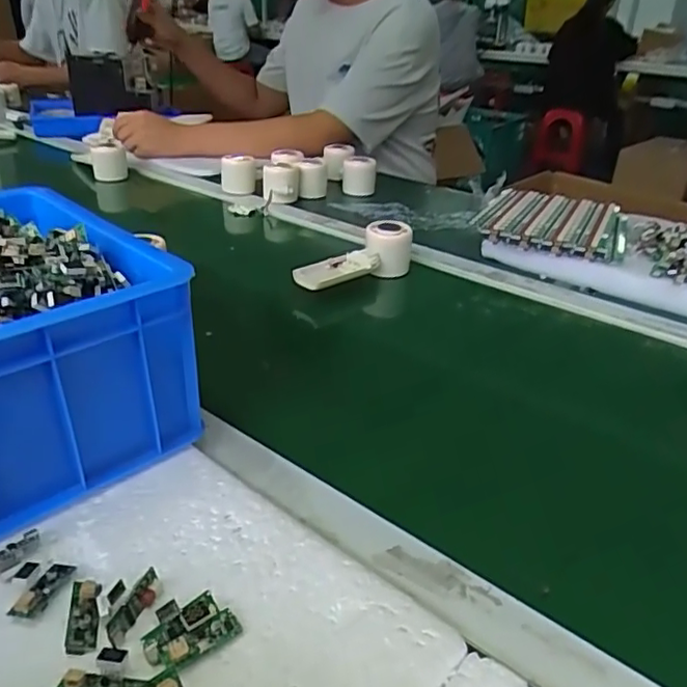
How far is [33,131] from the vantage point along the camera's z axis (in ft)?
4.069

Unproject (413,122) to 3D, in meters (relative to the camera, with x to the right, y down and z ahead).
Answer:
(0.151, -0.476, 1.323)

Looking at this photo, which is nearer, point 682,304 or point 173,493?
point 173,493

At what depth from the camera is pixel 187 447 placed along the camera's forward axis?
16.63 inches

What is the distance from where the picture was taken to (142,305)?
1.161ft

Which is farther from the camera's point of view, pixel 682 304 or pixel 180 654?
pixel 682 304

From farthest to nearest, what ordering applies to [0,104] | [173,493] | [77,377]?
[0,104] > [173,493] > [77,377]

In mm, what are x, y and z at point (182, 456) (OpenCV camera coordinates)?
(-110, 77, 419)

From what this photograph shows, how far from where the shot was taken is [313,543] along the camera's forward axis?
357 millimetres

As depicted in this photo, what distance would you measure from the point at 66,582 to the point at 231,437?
15.4 cm

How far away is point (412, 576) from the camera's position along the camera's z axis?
0.354m

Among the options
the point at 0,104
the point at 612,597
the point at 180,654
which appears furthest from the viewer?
the point at 0,104

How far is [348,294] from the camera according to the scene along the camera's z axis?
0.743m

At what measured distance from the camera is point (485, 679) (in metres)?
0.291

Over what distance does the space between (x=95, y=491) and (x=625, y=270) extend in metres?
0.602

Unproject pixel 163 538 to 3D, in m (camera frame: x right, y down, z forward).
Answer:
(-0.105, 0.113, 0.357)

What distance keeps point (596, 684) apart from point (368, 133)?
111.8cm

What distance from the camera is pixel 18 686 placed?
10.75 inches

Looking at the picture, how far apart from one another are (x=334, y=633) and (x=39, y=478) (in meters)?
0.200

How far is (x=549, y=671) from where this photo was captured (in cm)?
30.7

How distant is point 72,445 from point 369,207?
0.697m

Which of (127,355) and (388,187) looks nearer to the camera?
(127,355)

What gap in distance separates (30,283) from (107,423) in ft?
0.325
